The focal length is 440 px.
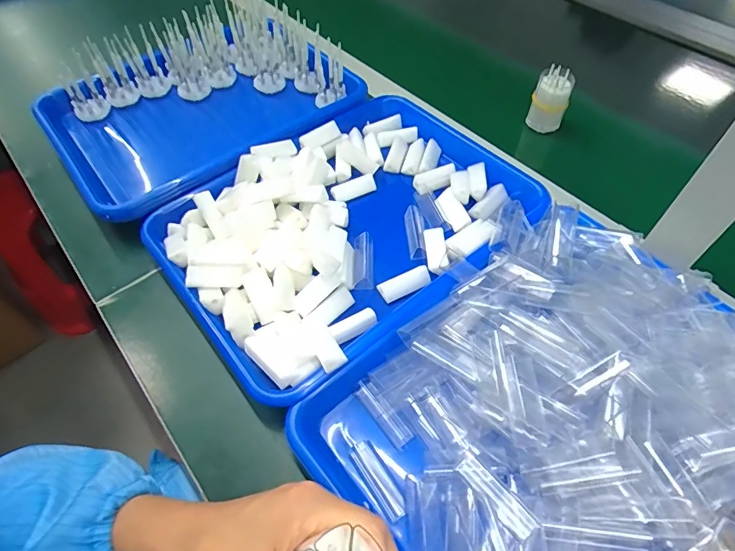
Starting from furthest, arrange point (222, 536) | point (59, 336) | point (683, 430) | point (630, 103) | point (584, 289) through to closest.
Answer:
1. point (630, 103)
2. point (59, 336)
3. point (584, 289)
4. point (683, 430)
5. point (222, 536)

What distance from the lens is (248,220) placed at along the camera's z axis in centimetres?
39.5

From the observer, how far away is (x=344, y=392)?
0.337m

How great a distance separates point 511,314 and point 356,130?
0.284 meters

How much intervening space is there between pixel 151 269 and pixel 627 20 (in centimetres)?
184.4

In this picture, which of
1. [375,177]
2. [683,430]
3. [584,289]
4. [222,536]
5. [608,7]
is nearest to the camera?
[222,536]

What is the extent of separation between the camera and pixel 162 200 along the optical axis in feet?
1.391

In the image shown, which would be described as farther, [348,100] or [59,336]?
[59,336]

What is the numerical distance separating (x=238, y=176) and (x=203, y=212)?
5.1 centimetres

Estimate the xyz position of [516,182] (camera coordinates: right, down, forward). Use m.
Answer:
(0.149, -0.093, 0.445)

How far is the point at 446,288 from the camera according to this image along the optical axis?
0.365 meters

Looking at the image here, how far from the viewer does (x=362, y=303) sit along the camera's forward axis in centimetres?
38.4

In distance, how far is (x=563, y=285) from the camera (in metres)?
0.343

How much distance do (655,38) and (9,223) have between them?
6.601 ft

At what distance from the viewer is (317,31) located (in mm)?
509

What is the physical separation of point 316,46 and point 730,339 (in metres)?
0.479

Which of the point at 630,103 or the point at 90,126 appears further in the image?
the point at 630,103

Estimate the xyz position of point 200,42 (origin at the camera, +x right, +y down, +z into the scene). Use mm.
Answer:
(-205, -287, 546)

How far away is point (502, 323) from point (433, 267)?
82 millimetres

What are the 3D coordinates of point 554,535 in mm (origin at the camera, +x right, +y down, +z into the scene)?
(111, 154, 264)

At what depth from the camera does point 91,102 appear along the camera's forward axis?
508mm

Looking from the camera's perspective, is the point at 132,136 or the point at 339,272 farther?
the point at 132,136

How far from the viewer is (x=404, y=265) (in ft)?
1.359
